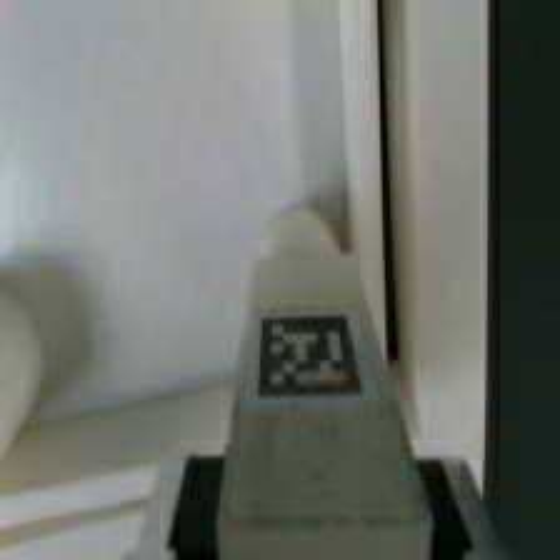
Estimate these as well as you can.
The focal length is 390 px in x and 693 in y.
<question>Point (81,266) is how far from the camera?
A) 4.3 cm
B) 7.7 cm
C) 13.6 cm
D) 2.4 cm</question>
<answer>C</answer>
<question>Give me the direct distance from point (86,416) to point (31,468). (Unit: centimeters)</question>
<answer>1.9 cm</answer>
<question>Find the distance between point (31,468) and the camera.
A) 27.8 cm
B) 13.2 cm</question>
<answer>B</answer>
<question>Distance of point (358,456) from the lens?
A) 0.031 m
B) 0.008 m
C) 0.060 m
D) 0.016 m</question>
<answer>C</answer>
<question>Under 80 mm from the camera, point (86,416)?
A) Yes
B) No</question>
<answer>B</answer>
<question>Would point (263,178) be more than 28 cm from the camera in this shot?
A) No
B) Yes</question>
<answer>A</answer>
